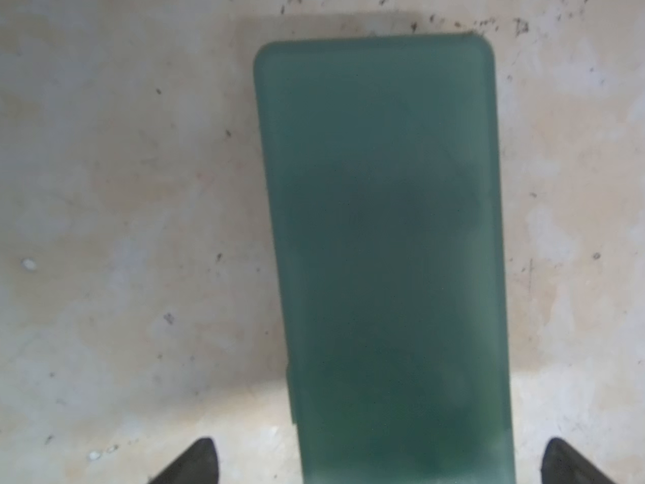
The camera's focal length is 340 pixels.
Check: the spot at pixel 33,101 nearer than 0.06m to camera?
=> No
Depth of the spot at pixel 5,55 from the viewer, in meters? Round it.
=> Its depth is about 0.12m.
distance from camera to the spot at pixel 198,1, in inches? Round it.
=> I'd estimate 5in.
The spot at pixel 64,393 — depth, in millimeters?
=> Maybe 124mm.
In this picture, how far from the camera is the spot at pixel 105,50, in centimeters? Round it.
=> Its depth is about 12cm.
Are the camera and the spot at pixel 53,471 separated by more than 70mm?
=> Yes
